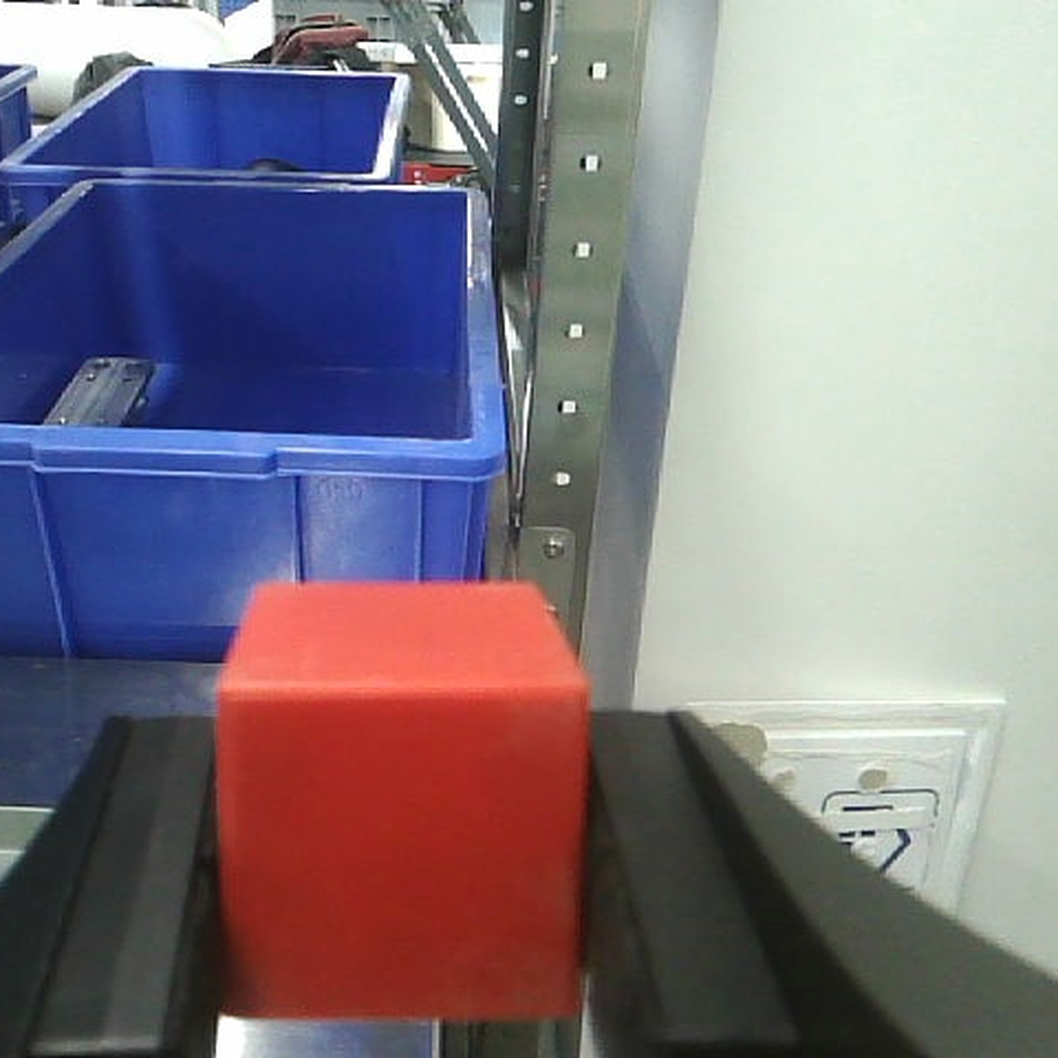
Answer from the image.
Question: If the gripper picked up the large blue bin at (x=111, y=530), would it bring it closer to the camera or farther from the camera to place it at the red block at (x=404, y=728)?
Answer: Closer.

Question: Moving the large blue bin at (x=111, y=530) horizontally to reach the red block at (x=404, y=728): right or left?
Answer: Right.

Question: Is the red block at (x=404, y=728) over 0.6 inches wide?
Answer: Yes.

